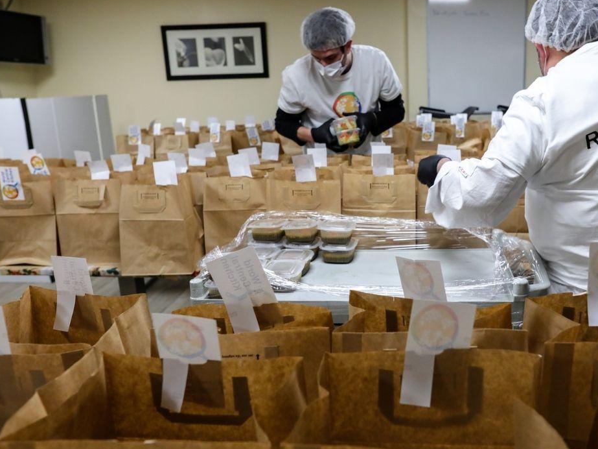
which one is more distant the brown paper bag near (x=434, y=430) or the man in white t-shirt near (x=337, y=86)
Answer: man in white t-shirt
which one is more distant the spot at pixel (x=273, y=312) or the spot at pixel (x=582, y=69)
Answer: spot at pixel (x=582, y=69)
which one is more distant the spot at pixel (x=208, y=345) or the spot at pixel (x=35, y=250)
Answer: spot at pixel (x=35, y=250)
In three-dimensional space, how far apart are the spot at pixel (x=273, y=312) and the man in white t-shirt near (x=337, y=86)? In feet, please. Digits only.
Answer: 6
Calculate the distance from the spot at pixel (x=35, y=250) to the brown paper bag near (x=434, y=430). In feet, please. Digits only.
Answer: 6
